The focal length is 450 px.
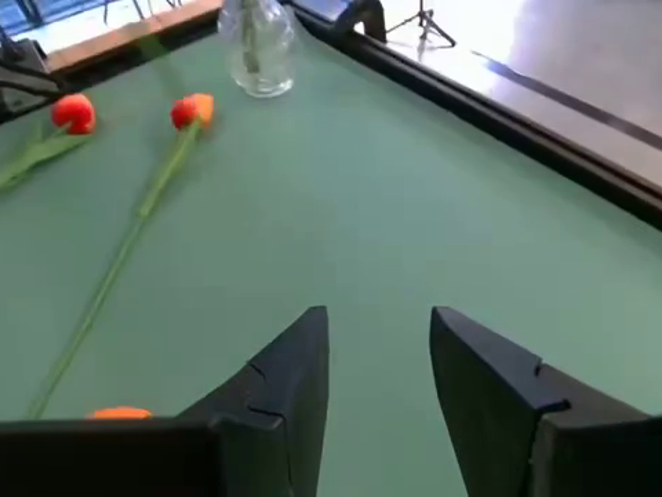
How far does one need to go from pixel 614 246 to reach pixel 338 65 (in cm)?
32.8

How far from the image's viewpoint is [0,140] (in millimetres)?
453

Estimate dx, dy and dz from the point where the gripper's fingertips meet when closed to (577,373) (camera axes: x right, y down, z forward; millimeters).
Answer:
(118, 49, 126)

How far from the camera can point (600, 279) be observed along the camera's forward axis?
0.270 meters

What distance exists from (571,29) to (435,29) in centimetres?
67.0

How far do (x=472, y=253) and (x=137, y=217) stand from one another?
25.9 cm

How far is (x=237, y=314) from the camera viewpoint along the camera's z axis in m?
0.290

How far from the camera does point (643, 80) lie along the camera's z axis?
1821mm

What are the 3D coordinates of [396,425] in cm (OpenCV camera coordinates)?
(3.4, 9.2, 23.1)

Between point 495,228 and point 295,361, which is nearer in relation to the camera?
point 295,361

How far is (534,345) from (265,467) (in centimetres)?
23.8

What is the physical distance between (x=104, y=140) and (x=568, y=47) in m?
2.261

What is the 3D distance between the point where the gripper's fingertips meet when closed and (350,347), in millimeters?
160

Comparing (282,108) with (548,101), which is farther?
(548,101)

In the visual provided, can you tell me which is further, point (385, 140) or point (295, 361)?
point (385, 140)

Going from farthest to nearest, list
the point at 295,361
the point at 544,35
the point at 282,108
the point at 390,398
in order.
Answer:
the point at 544,35 → the point at 282,108 → the point at 390,398 → the point at 295,361

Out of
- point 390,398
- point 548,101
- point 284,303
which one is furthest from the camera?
point 548,101

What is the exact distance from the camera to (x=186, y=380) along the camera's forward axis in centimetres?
26.5

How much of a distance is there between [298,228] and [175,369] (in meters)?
0.127

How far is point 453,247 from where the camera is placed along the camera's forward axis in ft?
0.988

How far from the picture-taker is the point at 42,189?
401 millimetres

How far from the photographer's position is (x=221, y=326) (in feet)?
0.937

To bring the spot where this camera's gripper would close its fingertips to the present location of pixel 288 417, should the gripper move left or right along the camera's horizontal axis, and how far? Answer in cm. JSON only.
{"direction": "left", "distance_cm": 2.0}

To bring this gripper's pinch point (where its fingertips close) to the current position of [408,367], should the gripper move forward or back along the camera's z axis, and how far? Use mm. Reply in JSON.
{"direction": "forward", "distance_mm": 142}

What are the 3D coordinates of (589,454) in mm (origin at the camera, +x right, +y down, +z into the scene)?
(29, 23, 49)

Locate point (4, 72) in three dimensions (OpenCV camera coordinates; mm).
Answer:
(-341, -184, 477)

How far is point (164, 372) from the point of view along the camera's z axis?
10.63 inches
